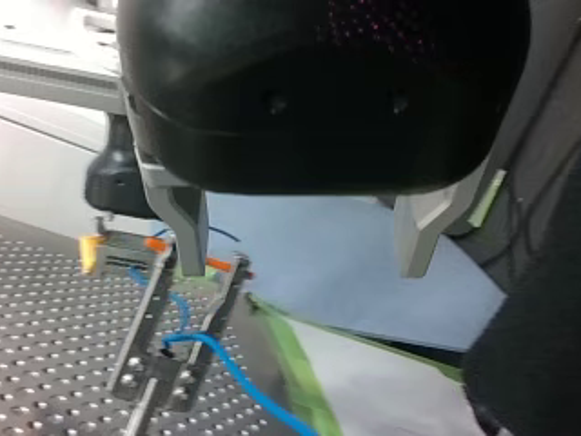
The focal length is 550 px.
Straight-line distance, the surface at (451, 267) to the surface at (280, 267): 389 millimeters.
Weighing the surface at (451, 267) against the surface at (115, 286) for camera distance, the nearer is the surface at (115, 286).
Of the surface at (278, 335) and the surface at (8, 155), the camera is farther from the surface at (8, 155).
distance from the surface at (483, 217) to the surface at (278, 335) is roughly 698 millimeters
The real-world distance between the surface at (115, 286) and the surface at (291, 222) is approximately 508 millimeters.
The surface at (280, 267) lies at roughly 848 millimeters from the camera.
